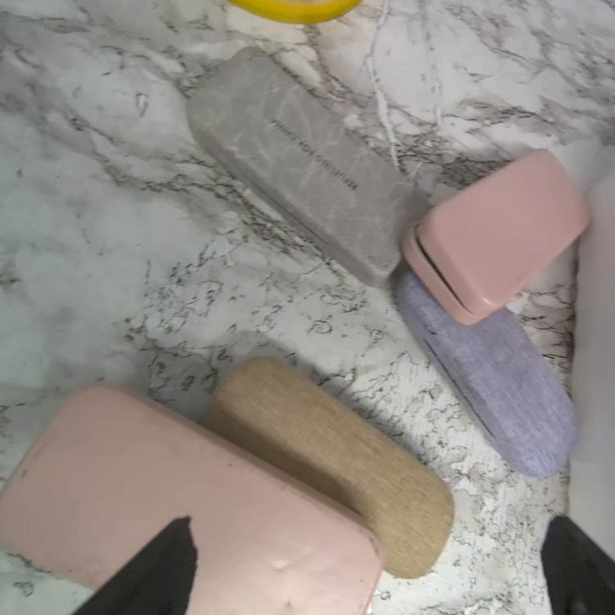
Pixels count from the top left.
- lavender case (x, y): <489, 381>
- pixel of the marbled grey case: <303, 163>
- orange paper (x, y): not in this picture
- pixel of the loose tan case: <334, 461>
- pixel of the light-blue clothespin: light-blue clothespin not found
